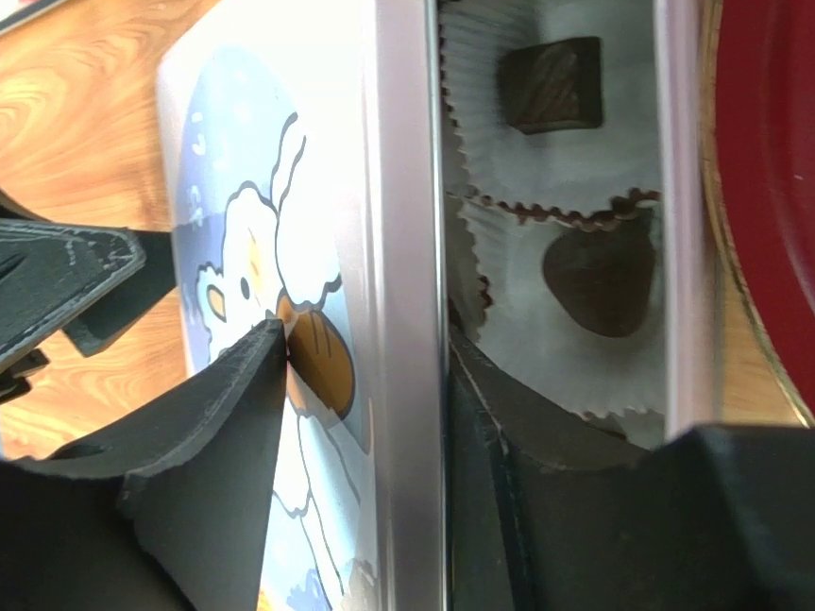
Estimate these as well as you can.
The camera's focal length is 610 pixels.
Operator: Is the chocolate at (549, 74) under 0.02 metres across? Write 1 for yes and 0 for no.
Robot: 0
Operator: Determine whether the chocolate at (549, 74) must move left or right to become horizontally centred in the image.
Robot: left
